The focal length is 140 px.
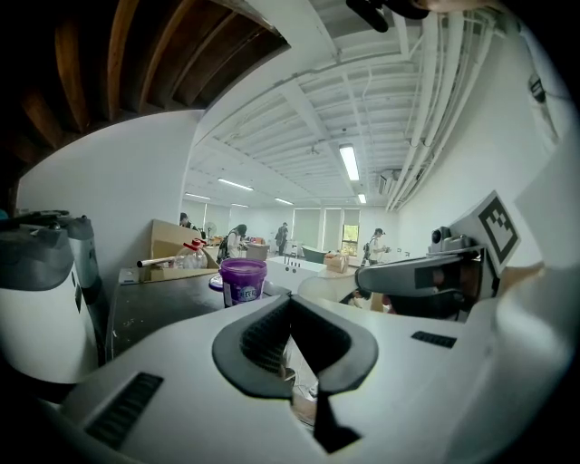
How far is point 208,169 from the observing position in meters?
3.31

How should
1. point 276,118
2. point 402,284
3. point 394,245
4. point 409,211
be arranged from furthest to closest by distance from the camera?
point 394,245, point 409,211, point 276,118, point 402,284

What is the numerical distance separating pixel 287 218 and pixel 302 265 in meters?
1.96

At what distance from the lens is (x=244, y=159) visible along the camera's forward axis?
103.81 inches

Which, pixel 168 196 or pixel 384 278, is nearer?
pixel 384 278

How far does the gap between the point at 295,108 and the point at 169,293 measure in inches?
71.38

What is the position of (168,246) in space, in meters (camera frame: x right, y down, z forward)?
(-1.145, 0.167, 1.048)

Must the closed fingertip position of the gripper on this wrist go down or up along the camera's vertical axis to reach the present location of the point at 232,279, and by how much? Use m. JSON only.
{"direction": "down", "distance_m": 0.101}

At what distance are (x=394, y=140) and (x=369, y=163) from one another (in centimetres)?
81.9

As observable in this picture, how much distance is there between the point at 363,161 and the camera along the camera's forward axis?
229.6cm

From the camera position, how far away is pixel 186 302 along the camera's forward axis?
1.300 feet

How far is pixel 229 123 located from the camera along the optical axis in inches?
65.69

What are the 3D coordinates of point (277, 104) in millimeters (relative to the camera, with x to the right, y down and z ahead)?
(-135, -1550, 1345)

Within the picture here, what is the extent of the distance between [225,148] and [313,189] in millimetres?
3094

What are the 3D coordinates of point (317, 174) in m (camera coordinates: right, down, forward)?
(0.753, -1.437, 3.387)

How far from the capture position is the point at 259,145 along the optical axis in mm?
2314

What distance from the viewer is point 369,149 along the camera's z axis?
193.6 centimetres

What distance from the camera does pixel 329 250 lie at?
446.7cm

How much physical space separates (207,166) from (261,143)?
1828mm

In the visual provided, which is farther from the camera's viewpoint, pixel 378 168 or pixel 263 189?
pixel 263 189

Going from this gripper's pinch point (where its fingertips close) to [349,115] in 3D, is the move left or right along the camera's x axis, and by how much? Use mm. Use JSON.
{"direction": "right", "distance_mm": 778}

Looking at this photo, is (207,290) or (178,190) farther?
(178,190)

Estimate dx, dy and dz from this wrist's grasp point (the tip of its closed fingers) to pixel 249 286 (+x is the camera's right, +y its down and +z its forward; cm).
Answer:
(-13.1, 12.8, 29.5)

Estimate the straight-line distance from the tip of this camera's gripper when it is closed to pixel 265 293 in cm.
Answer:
54.7

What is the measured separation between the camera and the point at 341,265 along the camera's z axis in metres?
4.19

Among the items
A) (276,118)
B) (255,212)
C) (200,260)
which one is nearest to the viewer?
(200,260)

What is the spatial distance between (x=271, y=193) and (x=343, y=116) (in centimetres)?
352.1
